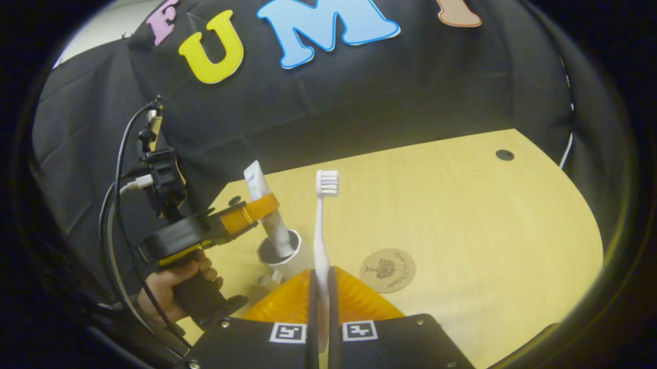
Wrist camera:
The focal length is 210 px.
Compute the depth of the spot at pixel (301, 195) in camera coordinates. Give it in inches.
22.6
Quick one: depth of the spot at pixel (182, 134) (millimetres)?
740
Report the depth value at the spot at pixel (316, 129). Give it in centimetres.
62.8
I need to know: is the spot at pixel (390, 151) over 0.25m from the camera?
Yes
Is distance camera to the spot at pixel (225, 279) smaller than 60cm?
Yes
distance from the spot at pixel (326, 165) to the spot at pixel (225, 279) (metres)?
0.491
